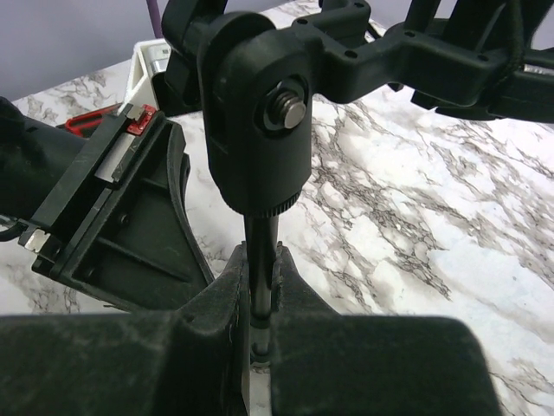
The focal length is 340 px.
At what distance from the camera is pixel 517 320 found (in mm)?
336

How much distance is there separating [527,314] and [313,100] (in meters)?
0.369

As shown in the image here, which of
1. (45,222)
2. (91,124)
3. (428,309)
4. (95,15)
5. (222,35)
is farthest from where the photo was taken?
(95,15)

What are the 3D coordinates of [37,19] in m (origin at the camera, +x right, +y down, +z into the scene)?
(-0.332, -0.261, 0.461)

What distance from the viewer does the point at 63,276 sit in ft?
0.489

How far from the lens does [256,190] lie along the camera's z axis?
97 millimetres

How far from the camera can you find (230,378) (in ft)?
0.191

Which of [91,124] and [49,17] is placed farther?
[49,17]

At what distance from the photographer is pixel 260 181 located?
9.5 cm

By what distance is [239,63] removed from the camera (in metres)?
0.077

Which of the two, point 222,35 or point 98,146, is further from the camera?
point 98,146

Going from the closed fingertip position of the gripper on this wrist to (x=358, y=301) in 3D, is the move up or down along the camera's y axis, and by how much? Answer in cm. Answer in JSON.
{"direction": "down", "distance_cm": 7.1}

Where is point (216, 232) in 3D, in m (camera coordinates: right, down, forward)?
(-0.068, 0.025, 0.373)

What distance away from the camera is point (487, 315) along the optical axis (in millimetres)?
336

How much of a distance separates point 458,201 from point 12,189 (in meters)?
0.428

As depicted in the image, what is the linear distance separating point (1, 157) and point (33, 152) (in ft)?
0.044

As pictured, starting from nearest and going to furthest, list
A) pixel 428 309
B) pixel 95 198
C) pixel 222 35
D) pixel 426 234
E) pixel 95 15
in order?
1. pixel 222 35
2. pixel 95 198
3. pixel 428 309
4. pixel 426 234
5. pixel 95 15

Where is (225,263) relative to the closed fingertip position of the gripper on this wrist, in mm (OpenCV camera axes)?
(-50, 35, 205)

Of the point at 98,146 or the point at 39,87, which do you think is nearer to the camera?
the point at 98,146

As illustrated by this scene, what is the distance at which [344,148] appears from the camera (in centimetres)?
44.9

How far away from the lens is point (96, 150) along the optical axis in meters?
0.166

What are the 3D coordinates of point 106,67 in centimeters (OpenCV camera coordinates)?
(-28.9, -23.8, 56.1)

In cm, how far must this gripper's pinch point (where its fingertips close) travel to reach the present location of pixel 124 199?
7.8

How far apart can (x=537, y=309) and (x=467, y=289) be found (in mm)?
70

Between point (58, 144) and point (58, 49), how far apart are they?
1.434ft

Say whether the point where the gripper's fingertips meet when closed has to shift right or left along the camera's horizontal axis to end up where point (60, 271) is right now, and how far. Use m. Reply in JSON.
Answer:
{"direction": "left", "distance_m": 0.091}

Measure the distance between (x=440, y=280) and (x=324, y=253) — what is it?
0.124 meters
